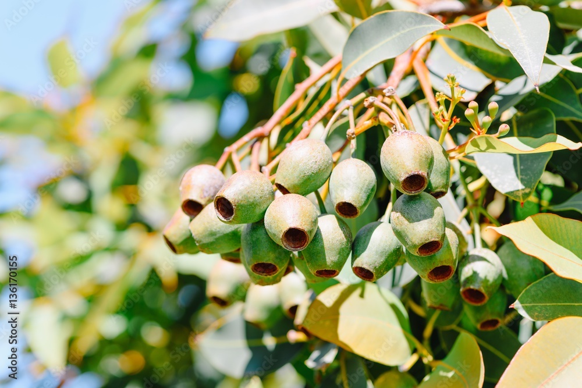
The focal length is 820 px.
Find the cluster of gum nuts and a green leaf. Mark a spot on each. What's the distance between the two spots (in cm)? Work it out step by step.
Cluster of gum nuts: at (326, 236), depth ≈ 36.1 cm
Green leaf: at (363, 316), depth ≈ 43.1 cm
Gap across the image ≈ 5.1 cm
Depth gap = 43.1 - 36.1 = 7.0 cm
Total distance = √(gap across the image² + depth gap²) = √(5.1² + 7.0²) = 8.7 cm
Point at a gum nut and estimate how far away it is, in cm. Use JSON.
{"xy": [418, 223], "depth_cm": 34.5}
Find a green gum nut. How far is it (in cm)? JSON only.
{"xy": [262, 255], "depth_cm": 36.4}
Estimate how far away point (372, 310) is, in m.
0.434
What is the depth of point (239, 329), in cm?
51.8
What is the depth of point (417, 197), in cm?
35.2
